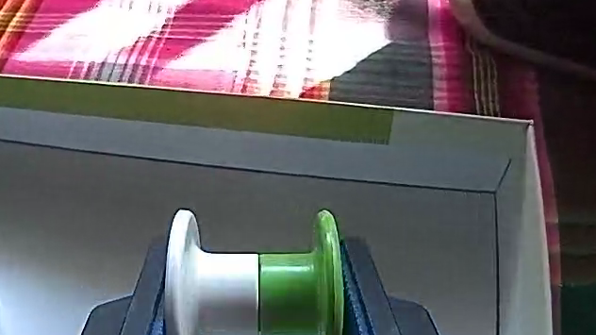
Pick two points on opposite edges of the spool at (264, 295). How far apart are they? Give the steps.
Real size ≈ 3.0 cm
Endpoints: (164, 295), (343, 295)
Apparent size = 343 − 164 = 179 px
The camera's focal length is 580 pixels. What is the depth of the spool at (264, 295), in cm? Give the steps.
Depth = focal length × real size ÷ apparent size = 580 × 3.0 ÷ 179 = 9.7 cm
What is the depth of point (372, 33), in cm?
21.6
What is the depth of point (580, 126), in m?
0.180
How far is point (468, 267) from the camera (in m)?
0.152
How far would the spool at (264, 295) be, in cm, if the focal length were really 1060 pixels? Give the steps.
Depth = focal length × real size ÷ apparent size = 1060 × 3.0 ÷ 179 = 17.8 cm
